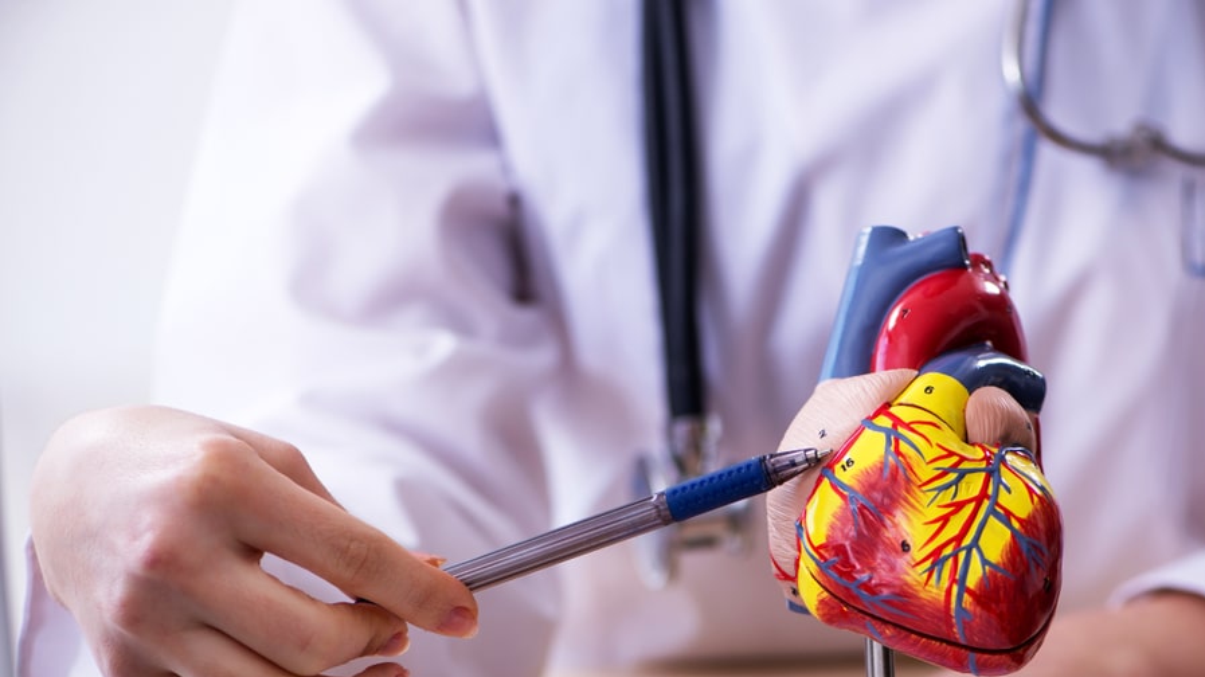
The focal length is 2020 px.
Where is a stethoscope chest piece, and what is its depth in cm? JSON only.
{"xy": [696, 529], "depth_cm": 78.7}
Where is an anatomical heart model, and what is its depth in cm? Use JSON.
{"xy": [922, 473], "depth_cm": 53.0}
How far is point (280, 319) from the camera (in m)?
0.770
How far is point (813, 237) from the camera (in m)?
0.812
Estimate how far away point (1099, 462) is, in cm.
83.5
